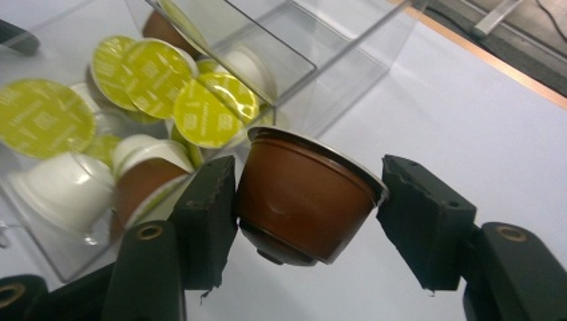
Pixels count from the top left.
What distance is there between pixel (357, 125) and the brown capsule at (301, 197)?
227mm.
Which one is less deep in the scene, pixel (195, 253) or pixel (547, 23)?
Pixel (195, 253).
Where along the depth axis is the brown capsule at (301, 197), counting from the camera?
73mm.
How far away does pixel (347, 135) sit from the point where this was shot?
278mm.
